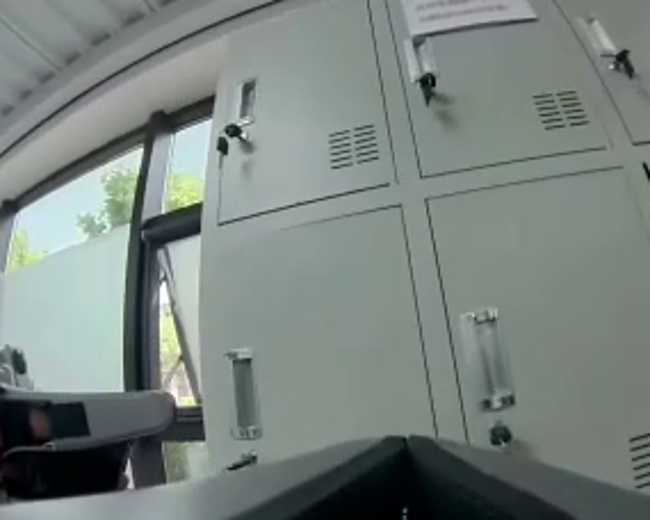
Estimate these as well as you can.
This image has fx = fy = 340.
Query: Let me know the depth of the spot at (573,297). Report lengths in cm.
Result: 30.9 cm from the camera.
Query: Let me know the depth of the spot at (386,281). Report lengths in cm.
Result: 39.2 cm from the camera.
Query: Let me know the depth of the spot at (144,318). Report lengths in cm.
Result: 146.8 cm from the camera.
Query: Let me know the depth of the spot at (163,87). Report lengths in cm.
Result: 165.5 cm from the camera.
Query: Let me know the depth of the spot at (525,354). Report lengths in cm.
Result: 31.4 cm from the camera.
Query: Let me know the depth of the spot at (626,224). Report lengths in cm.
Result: 30.5 cm from the camera.
